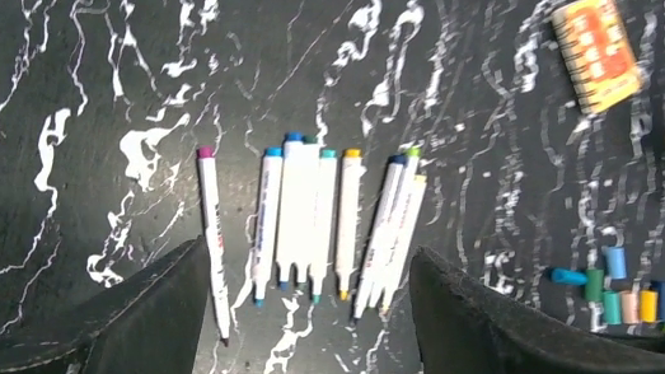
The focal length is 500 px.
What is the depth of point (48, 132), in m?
0.305
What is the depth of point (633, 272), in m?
0.504
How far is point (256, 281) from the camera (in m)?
0.347
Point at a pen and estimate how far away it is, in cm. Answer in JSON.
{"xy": [207, 166], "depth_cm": 33.2}
